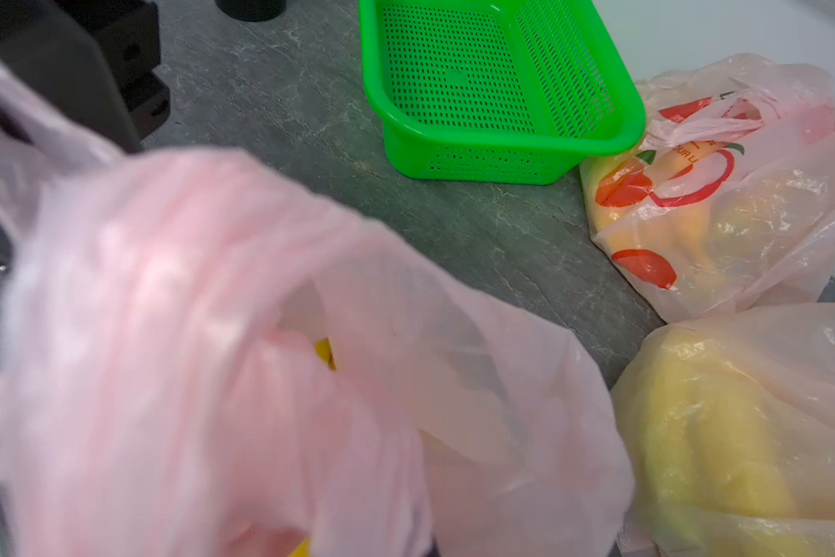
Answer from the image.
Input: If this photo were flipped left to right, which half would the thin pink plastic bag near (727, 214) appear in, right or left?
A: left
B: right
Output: A
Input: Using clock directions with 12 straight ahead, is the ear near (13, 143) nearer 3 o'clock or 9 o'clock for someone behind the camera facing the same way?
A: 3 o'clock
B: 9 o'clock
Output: B
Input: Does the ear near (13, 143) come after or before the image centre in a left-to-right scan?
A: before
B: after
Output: A
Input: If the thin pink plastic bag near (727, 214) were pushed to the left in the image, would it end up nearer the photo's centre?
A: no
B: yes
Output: B
